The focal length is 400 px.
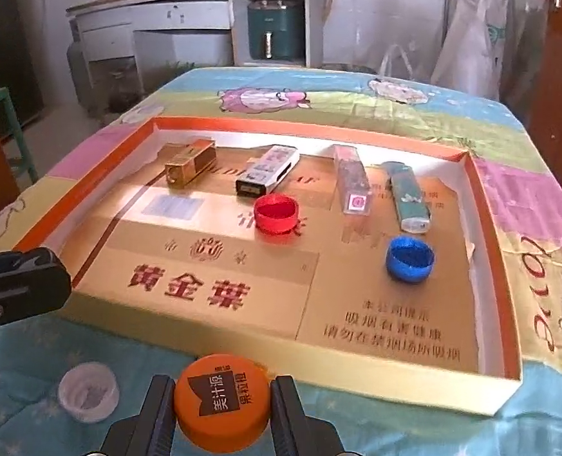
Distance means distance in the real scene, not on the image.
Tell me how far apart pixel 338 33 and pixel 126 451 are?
2.108 metres

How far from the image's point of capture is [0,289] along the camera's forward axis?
0.385 ft

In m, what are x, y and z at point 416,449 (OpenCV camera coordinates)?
(0.065, 0.097, 0.153)

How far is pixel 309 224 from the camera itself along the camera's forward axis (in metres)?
0.274

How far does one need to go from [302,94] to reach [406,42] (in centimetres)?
164.5

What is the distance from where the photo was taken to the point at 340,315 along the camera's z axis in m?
0.215

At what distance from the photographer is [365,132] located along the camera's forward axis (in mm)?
336

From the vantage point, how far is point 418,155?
0.331 meters

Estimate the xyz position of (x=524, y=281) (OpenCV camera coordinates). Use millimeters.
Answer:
(173, 31, 242)

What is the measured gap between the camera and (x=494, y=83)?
1217 millimetres

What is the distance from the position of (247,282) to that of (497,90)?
1.393m

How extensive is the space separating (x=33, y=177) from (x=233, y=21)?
3.644ft

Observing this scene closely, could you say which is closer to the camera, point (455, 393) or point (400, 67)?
point (455, 393)

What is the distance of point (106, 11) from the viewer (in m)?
1.598

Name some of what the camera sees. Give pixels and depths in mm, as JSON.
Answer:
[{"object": "orange cap", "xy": [222, 410], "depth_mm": 104}]

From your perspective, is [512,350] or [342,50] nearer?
[512,350]

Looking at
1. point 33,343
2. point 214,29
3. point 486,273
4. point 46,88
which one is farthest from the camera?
point 46,88

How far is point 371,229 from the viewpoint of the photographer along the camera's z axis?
0.273 metres
